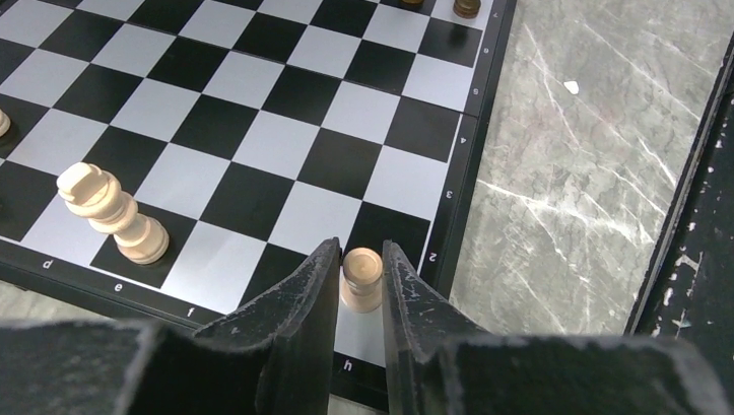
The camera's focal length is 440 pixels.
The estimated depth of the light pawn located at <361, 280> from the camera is 14.5 cm.
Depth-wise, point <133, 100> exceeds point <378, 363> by 5.2 cm.
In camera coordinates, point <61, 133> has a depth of 20.6 cm.
